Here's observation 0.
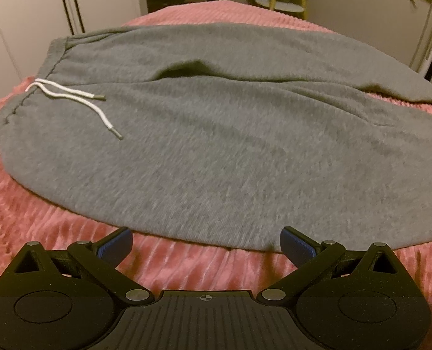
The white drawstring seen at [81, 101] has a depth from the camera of 0.26 m.
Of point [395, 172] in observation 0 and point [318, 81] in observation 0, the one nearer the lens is point [395, 172] in observation 0.
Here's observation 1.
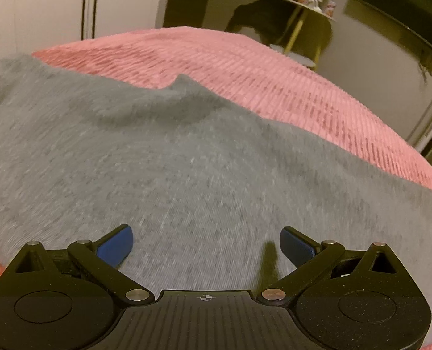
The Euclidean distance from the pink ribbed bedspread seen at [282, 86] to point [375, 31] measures 1.66 m.
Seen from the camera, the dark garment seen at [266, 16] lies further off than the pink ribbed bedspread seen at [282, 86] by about 1.09 m.
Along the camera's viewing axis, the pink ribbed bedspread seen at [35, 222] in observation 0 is 0.17 m out.
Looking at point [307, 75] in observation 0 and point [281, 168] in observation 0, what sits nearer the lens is point [281, 168] in observation 0.
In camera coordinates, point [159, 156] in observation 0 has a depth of 0.22 m.
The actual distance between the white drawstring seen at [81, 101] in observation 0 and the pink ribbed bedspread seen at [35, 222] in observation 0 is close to 0.17 m.
